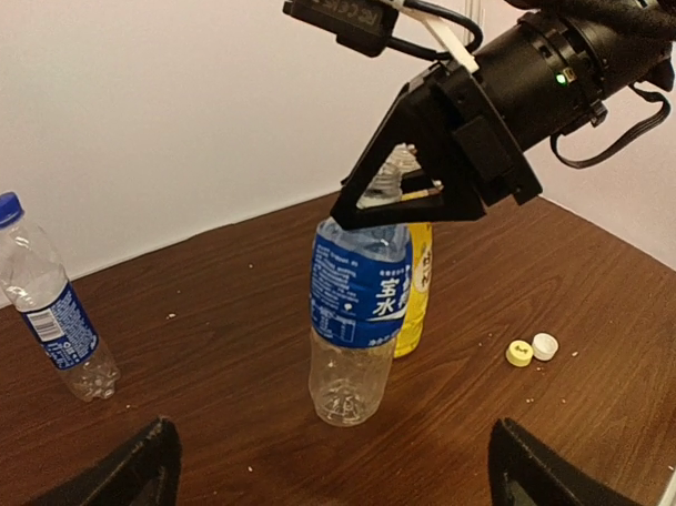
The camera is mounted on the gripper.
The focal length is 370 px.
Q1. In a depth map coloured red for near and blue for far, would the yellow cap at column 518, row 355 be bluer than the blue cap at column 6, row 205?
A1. yes

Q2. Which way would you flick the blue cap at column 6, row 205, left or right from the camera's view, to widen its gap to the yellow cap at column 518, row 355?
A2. left

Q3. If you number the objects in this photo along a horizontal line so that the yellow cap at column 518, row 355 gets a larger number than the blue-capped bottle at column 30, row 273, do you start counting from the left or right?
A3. left

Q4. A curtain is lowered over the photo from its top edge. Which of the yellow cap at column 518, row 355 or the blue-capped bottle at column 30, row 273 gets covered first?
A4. the blue-capped bottle

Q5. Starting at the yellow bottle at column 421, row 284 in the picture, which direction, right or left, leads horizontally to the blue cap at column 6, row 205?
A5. left

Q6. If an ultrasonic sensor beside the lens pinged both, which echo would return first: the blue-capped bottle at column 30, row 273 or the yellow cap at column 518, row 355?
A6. the blue-capped bottle

